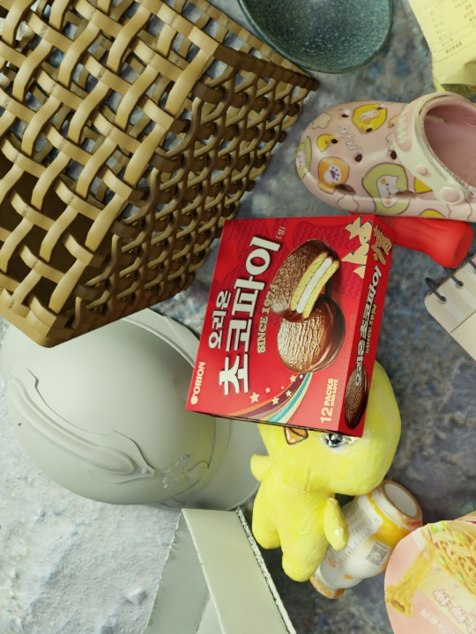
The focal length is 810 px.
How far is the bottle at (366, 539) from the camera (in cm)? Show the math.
Edge pixels: (405, 488), (319, 593)
Physical size ~ 11.3 cm
Size in the image = sqrt((405 - 319)**2 + (593 - 488)**2) = 136 px
Distance from the camera = focal length * physical size / size in the image = 810 * 11.3 / 136 = 67.3 cm
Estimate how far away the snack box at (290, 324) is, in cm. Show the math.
Edge pixels: (308, 216), (274, 424)
Physical size ~ 15.7 cm
Size in the image = sqrt((308 - 274)**2 + (424 - 216)**2) = 211 px
Distance from the camera = focal length * physical size / size in the image = 810 * 15.7 / 211 = 60.3 cm
